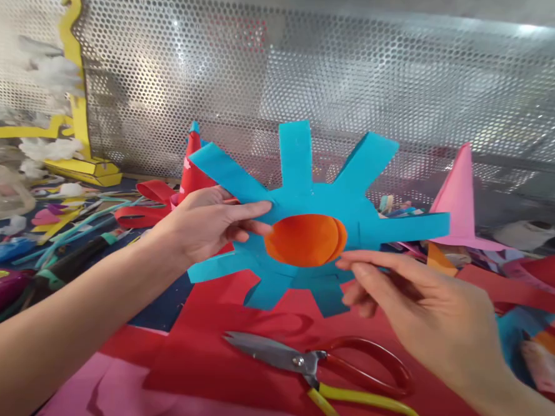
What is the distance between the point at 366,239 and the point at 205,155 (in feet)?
0.63

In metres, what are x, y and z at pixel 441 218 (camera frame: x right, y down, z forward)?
(0.169, 0.014, 0.228)

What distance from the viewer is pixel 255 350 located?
0.22 metres

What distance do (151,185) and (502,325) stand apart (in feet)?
2.34

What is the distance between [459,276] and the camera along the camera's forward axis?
1.286 feet

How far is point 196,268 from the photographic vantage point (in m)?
0.23

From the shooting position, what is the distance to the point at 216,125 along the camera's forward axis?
0.47 metres

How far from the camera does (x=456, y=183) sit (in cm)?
47.4

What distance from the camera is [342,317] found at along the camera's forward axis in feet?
0.95

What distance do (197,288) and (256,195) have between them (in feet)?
0.70

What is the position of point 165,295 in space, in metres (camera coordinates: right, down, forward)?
(-0.162, 0.167, 0.261)

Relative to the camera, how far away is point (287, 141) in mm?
198

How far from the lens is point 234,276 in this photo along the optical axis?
307 millimetres

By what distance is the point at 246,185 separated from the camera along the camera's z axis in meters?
0.20

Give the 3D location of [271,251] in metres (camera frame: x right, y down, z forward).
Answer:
(-0.009, 0.073, 0.250)
